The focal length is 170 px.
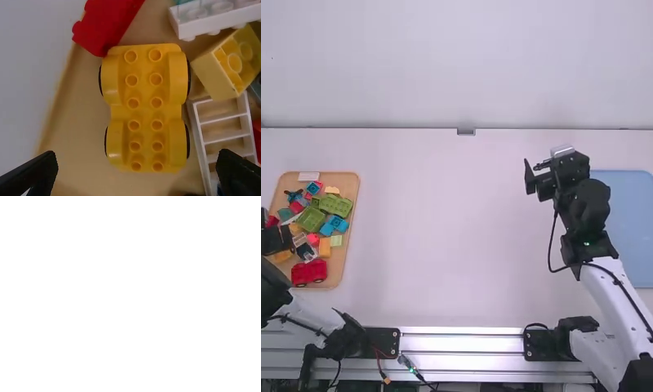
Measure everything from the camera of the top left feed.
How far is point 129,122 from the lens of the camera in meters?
0.117

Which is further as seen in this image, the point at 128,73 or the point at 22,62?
the point at 22,62

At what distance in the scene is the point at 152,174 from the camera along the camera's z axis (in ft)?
0.505

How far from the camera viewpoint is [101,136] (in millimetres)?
155

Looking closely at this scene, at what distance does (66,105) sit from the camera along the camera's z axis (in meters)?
0.154

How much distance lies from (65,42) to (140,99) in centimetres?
8.5

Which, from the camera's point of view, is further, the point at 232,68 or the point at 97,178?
the point at 97,178

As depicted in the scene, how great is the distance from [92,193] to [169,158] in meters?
0.103

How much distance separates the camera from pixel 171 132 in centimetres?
11.0

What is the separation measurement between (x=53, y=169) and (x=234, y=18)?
0.136m

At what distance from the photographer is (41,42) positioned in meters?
0.148

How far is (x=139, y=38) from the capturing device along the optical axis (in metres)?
0.134

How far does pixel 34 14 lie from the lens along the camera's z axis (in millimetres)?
144

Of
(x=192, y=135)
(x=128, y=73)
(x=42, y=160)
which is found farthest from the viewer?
(x=192, y=135)

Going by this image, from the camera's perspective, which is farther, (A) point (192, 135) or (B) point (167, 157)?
(A) point (192, 135)

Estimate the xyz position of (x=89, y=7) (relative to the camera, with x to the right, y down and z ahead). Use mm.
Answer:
(-27, -58, 108)

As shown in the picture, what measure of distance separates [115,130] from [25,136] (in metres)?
0.108

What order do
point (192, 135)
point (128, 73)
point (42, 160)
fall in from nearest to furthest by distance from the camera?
point (42, 160) < point (128, 73) < point (192, 135)

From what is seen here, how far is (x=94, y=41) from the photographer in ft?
0.358

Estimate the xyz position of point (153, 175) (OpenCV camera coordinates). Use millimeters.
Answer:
(22, 72, 154)

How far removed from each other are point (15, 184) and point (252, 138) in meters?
0.145

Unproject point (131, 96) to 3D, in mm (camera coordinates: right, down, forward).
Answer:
(1, -1, 114)

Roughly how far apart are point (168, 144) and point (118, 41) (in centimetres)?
8.4
